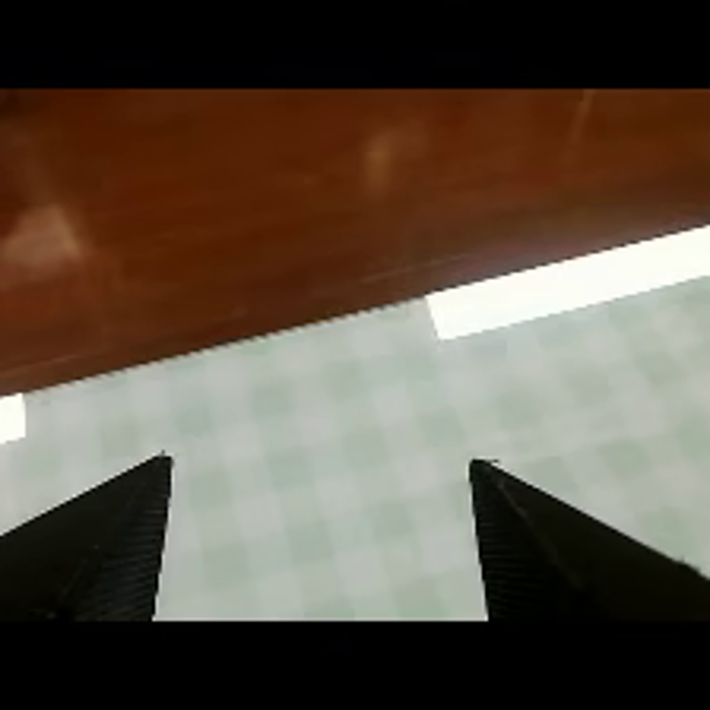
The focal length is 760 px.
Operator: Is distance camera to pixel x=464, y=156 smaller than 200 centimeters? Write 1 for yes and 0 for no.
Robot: 1
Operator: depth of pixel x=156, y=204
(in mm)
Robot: About 919 millimeters
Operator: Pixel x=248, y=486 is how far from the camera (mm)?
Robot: About 719 millimeters
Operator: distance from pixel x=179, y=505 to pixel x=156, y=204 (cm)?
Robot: About 39.4 centimeters
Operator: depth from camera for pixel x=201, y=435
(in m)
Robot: About 0.749 meters
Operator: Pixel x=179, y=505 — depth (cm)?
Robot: About 70.9 centimeters
